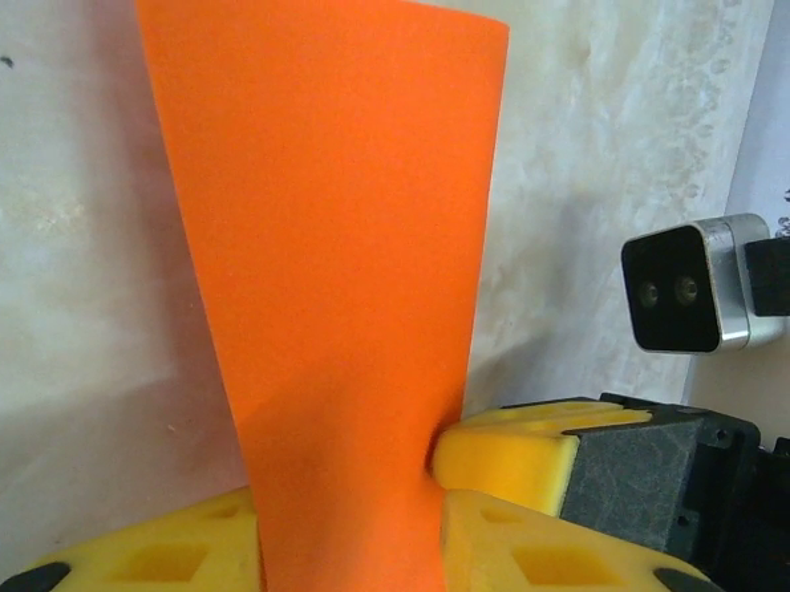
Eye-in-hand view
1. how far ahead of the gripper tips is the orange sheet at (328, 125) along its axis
Depth-wise, along the approach, the orange sheet at (328, 125) lies in front of the fingers by 3.5 centimetres.
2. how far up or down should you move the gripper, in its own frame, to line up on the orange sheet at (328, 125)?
The gripper's vertical error to the orange sheet at (328, 125), expressed in its own frame, is 6.2 centimetres up.
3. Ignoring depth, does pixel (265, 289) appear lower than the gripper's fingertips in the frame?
No.
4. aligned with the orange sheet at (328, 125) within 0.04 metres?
No
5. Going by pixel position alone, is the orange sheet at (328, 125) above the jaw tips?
Yes.
